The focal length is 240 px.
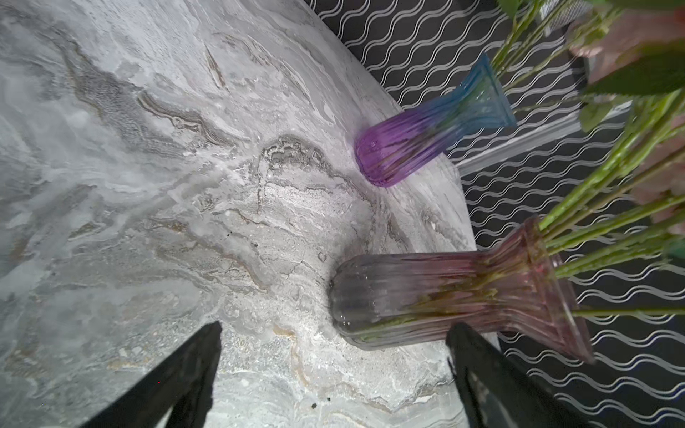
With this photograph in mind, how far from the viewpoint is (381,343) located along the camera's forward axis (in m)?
0.248

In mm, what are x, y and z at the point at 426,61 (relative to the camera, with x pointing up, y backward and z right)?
(333, -601, 224)

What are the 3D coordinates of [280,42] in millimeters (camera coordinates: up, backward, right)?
(239, -382, -91)

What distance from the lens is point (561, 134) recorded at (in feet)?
2.437

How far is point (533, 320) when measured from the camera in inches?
6.34

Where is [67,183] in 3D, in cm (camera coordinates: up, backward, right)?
(1.2, -16.3, -18.6)

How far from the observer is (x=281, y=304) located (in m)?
0.244

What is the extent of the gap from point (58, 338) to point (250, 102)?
0.839 ft

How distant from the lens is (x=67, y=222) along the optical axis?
158 millimetres

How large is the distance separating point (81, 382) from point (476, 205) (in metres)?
0.976

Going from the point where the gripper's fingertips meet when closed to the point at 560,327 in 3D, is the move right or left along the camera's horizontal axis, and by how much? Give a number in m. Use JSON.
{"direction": "right", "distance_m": 0.139}

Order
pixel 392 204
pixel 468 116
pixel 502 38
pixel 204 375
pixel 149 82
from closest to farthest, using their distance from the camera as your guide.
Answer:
1. pixel 204 375
2. pixel 149 82
3. pixel 468 116
4. pixel 392 204
5. pixel 502 38

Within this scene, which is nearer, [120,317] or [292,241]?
[120,317]

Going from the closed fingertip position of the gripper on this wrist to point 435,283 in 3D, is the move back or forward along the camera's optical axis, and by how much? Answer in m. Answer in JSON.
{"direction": "forward", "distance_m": 0.120}

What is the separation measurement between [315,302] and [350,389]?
0.321 ft

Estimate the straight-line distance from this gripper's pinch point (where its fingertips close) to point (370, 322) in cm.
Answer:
16.6

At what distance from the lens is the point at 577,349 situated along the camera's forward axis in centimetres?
14.9

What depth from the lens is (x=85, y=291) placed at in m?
0.154

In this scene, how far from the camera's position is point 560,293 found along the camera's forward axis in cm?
14.8

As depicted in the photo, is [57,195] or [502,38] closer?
[57,195]

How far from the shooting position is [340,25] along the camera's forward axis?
548 mm

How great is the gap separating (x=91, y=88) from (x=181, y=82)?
0.072 metres

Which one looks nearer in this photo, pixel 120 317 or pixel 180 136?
pixel 120 317

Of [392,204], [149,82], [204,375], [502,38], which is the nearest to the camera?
[204,375]

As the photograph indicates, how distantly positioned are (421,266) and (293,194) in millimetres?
168

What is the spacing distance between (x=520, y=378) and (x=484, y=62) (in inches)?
12.96

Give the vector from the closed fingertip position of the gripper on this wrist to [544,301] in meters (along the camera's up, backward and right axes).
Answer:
(-0.009, -0.056, 0.132)
